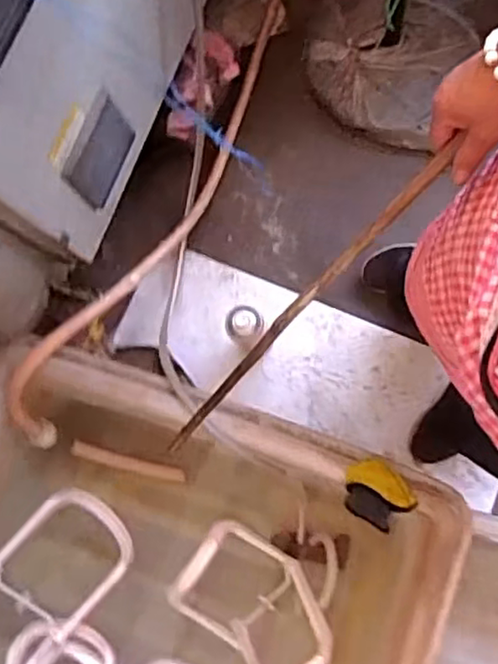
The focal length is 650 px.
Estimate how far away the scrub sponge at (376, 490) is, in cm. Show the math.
Opposite edges: (355, 462), (408, 513)
Real size ≈ 11.1 cm
Apparent size = sqrt((408 - 355)^2 + (513 - 462)^2) = 74 px
Depth = focal length * real size / apparent size = 650 * 11.1 / 74 = 97.5 cm
